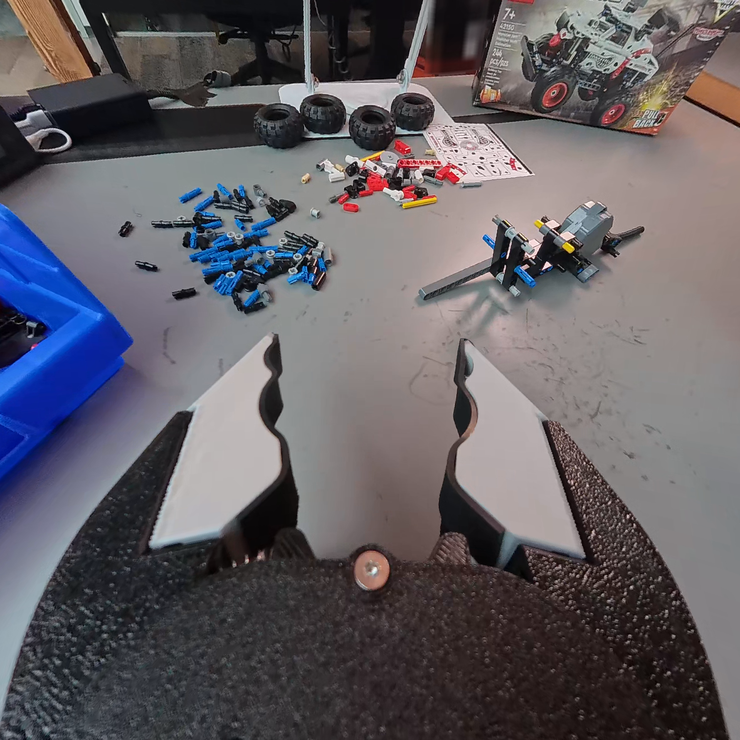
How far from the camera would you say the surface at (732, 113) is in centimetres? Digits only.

48.6

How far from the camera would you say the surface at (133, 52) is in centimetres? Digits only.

229.6

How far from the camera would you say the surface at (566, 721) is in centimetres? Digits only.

3.8

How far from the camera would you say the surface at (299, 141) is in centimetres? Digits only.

36.9

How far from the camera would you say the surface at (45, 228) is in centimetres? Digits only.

27.2

